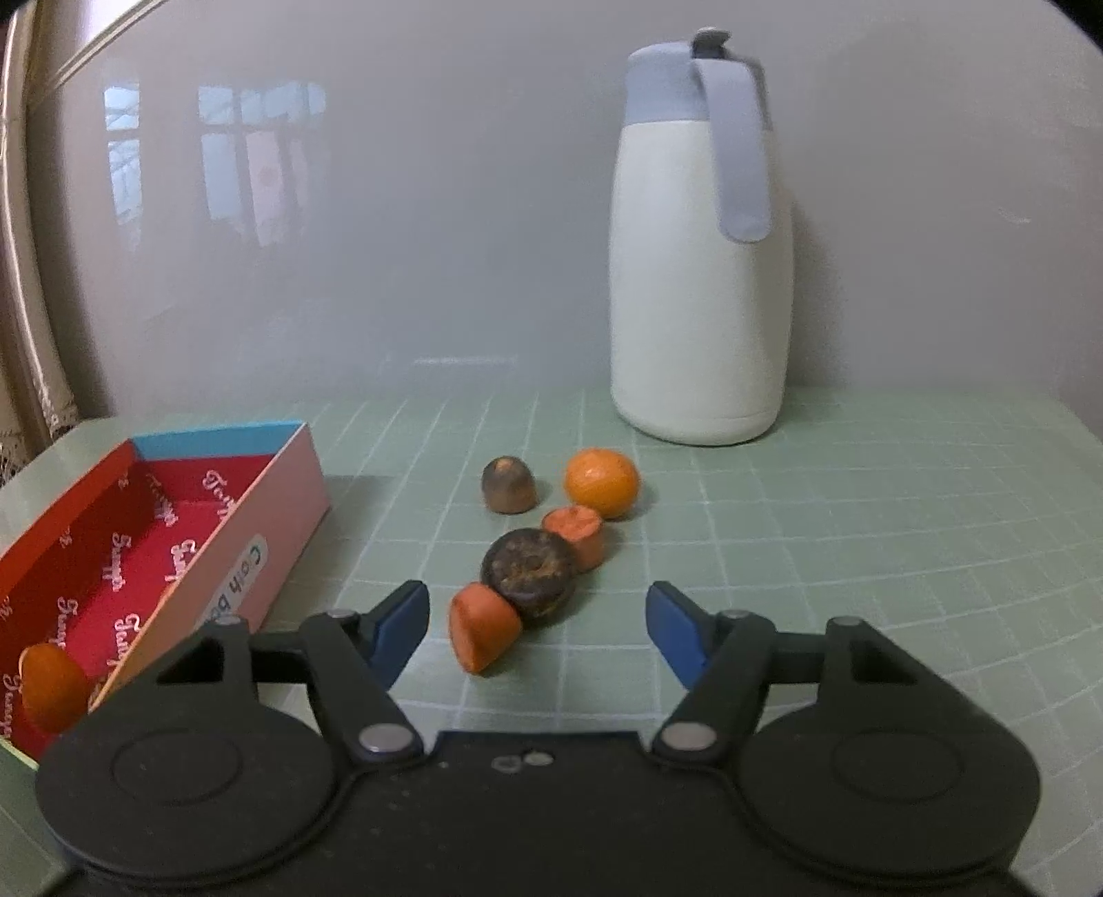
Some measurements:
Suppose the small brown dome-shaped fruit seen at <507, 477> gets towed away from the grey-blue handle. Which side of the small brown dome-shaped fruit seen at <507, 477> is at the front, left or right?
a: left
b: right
a
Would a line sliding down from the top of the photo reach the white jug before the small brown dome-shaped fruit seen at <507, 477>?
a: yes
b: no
a
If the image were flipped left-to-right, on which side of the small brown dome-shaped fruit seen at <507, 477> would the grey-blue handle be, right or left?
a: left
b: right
a
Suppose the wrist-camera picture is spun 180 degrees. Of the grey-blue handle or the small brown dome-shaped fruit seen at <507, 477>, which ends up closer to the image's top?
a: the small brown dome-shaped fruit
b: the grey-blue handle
a
